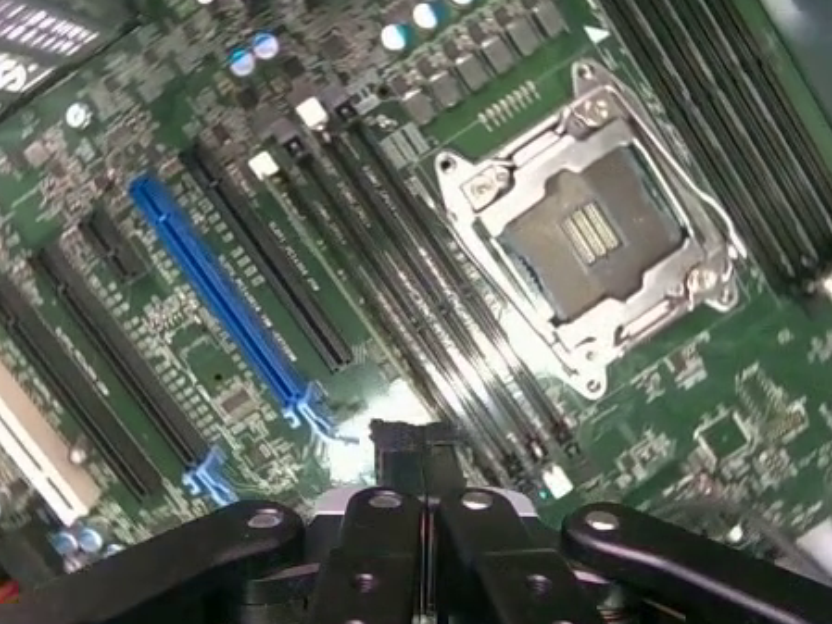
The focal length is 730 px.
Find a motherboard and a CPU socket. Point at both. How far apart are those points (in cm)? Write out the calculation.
Motherboard: pixel (497, 173), depth ≈ 24.8 cm
CPU socket: pixel (588, 226), depth ≈ 25.1 cm
Offset across the image ≈ 3.7 cm
Depth offset = 25.1 - 24.8 = 0.3 cm
Straight-line distance = sqrt(offset across the image^2 + depth offset^2) = sqrt(3.7^2 + 0.3^2) = 3.7 cm
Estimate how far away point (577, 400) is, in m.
0.260
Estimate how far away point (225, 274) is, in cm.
24.9
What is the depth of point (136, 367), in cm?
24.6
